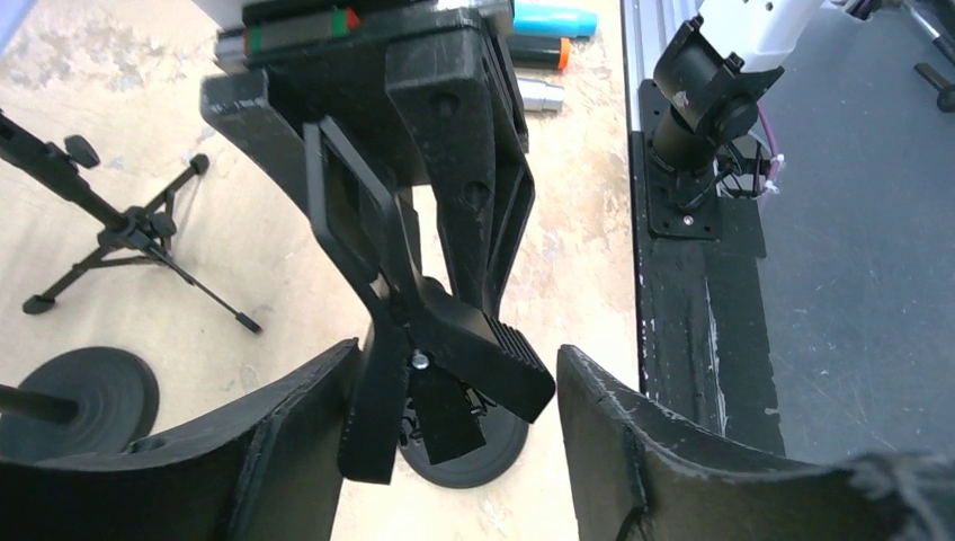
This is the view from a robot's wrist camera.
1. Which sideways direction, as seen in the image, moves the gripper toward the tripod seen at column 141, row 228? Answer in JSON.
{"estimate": "left"}
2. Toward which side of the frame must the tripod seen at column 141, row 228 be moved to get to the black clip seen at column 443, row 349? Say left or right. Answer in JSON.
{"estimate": "right"}
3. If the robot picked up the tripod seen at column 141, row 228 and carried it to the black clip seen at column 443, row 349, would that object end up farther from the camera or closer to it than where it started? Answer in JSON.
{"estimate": "closer"}
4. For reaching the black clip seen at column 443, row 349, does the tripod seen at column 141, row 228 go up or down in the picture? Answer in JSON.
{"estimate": "down"}
